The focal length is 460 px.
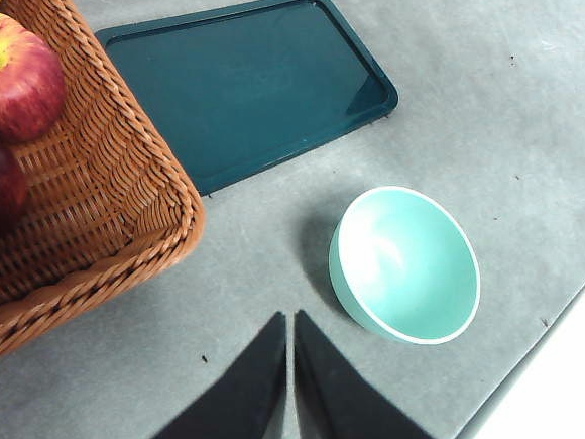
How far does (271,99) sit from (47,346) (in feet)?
0.875

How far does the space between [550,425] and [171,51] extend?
45.6 centimetres

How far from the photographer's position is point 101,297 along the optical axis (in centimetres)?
24.1

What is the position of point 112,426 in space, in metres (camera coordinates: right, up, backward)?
(-0.106, -0.122, -0.273)

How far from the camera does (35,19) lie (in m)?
0.320

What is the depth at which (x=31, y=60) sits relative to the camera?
26.5cm

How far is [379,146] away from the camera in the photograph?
45.0 centimetres

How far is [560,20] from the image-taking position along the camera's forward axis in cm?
70.2

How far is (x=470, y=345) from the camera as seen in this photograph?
1.292 feet

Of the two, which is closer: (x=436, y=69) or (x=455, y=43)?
(x=436, y=69)

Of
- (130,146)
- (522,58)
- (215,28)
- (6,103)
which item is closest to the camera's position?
(6,103)

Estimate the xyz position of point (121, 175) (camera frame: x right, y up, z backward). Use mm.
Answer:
(-114, 30, -305)

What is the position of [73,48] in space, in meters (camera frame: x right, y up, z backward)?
(-0.146, 0.113, -0.305)

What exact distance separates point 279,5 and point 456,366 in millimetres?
383

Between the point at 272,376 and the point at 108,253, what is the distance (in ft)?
0.804

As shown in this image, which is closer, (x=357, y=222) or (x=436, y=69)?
(x=357, y=222)

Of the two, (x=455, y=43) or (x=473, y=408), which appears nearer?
(x=473, y=408)

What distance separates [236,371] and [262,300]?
25.2 cm

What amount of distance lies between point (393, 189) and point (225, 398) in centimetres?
30.4

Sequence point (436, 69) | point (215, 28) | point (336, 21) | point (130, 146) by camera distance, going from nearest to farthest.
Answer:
point (130, 146) → point (215, 28) → point (336, 21) → point (436, 69)

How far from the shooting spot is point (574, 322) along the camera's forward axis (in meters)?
0.453

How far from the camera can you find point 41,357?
10.77 inches

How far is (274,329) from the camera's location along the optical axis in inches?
4.33
